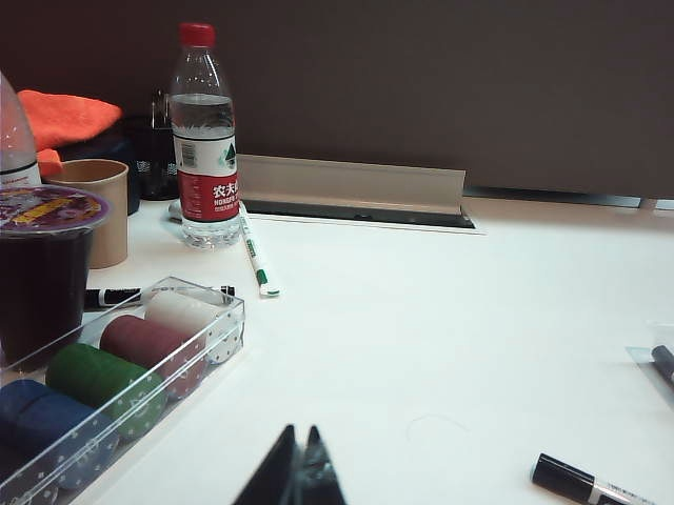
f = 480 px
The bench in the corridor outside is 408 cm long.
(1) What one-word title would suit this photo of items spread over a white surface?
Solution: Tabletop
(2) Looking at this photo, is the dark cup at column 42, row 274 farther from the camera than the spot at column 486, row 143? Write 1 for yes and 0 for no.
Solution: 0
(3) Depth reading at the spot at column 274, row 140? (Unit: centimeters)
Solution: 71.9 cm
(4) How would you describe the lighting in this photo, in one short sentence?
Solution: The white tabletop is brightly lit while the background behind it is dark.
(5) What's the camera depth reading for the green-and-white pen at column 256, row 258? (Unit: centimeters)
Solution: 50.9 cm
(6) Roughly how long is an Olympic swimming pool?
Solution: 50 metres
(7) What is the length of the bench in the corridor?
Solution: 408 cm
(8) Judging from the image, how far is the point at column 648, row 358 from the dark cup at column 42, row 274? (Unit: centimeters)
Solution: 46.9 cm
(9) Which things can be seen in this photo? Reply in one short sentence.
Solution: There are a water bottle, cups, markers, an orange cloth and a clear box of coloured rolls on a white table.
